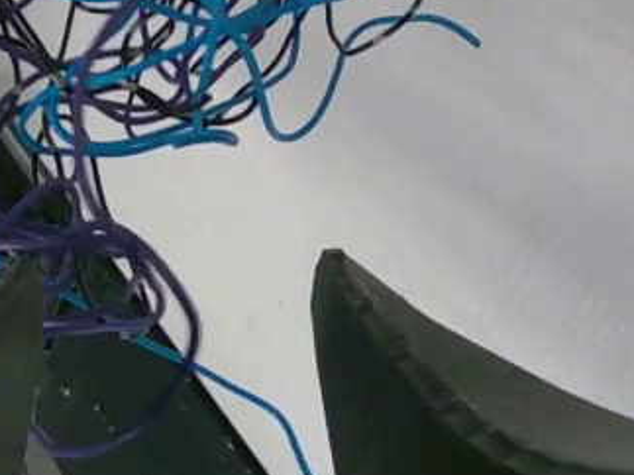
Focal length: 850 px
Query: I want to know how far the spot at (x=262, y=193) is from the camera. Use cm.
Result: 36.0 centimeters
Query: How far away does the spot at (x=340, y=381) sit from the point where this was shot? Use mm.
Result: 120 millimeters
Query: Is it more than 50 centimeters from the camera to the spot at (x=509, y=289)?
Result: no
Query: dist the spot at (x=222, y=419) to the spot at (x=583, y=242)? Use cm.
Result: 18.7 centimeters
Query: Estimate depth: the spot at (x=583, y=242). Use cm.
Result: 26.6 centimeters
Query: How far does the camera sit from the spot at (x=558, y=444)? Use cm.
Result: 7.2 centimeters
